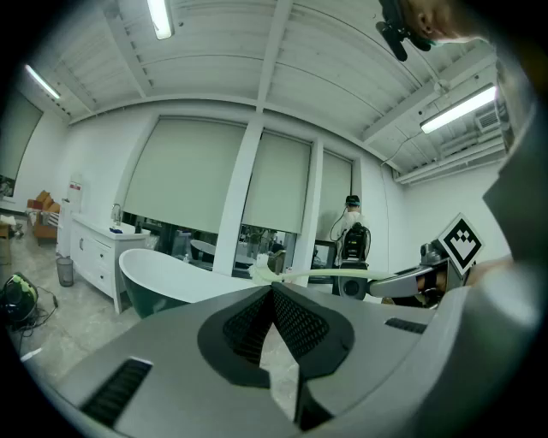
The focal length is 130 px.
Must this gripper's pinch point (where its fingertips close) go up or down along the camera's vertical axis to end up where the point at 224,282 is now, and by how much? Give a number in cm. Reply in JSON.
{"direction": "down", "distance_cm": 60.2}

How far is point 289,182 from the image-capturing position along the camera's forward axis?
65.72 inches

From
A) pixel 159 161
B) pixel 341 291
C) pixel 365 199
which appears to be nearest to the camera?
pixel 341 291

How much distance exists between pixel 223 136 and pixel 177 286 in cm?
188.8

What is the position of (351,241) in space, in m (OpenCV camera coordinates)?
(0.808, 0.239, 1.215)

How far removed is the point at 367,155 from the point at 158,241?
3452 mm

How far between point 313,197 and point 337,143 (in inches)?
40.30

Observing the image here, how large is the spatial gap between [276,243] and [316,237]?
1.957 feet

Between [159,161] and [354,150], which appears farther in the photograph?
[354,150]

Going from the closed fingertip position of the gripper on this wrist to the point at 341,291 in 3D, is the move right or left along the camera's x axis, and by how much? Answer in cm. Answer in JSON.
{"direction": "right", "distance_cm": 66.6}

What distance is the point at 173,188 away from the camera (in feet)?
4.41

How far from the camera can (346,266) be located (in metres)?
1.16

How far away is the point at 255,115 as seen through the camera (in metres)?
1.49

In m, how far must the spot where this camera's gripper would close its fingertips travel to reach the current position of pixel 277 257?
1.90

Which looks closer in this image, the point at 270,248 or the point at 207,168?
the point at 207,168

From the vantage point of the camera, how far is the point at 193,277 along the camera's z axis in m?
1.12

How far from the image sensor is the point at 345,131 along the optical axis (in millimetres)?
1569

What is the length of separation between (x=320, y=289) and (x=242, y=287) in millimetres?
1002

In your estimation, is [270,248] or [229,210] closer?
[229,210]

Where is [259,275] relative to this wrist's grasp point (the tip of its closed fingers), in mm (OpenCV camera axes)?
(-43, 94, 206)

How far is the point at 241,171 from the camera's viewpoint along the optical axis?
1417 mm

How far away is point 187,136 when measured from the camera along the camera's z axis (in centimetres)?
142.7

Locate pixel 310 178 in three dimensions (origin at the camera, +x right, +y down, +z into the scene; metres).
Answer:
(0.502, -0.553, 1.689)

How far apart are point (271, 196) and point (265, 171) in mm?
343

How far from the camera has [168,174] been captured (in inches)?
52.75

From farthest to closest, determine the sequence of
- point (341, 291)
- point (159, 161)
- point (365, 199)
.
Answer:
point (365, 199) > point (159, 161) > point (341, 291)

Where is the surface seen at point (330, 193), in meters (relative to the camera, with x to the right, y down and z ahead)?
(0.847, -0.370, 1.804)
